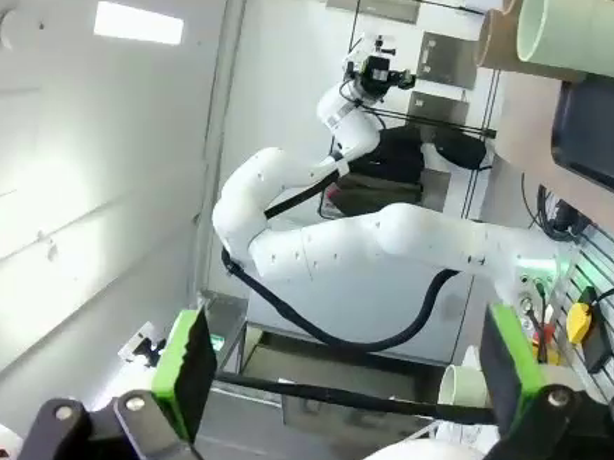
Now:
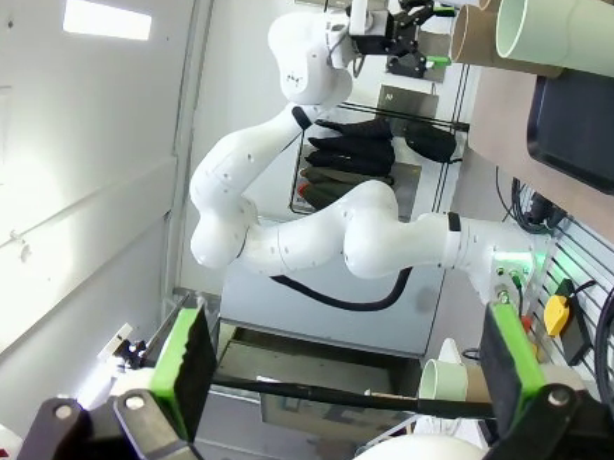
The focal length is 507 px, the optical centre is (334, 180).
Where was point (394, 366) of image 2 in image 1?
[420, 374]
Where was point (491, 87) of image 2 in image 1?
[518, 93]
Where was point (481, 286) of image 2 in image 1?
[505, 293]
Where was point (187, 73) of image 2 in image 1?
[217, 78]
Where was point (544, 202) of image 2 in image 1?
[569, 209]
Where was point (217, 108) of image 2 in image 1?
[248, 113]
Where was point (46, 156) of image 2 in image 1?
[76, 157]
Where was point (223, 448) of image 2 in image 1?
[246, 451]
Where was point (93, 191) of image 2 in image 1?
[121, 194]
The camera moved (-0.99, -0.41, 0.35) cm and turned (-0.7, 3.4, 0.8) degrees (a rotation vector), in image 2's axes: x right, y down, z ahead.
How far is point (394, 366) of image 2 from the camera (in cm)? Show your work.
Match in image 1: (420, 374)
Lens distortion: too large to triangulate
Estimated depth ~ 494.7 cm
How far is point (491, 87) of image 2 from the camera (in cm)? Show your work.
Match in image 1: (518, 93)
Lens distortion: too large to triangulate
Estimated depth ~ 104.3 cm
